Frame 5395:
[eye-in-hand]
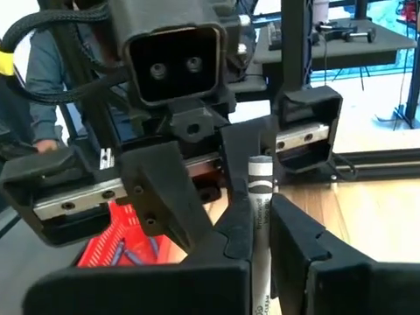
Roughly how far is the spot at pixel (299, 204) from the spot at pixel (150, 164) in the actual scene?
15.9 inches
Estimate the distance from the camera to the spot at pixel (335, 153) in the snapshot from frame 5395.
21.2 inches
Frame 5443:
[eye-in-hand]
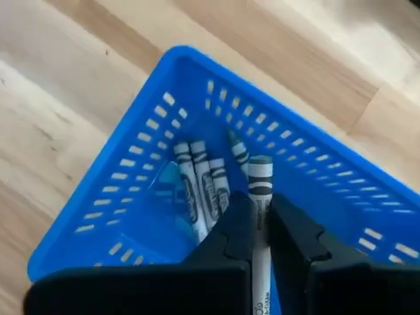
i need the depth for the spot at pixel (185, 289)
1.4 inches
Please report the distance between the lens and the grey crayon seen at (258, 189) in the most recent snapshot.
3.8 inches
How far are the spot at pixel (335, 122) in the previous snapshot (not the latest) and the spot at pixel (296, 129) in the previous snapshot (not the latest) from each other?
1.0 inches
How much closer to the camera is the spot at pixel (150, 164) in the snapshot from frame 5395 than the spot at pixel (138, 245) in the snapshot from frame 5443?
1.4 inches
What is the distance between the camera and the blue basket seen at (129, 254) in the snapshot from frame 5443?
6.5 inches
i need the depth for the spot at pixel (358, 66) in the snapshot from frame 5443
6.8 inches
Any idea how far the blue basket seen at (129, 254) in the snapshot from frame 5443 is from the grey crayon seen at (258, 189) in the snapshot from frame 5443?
4.1 inches
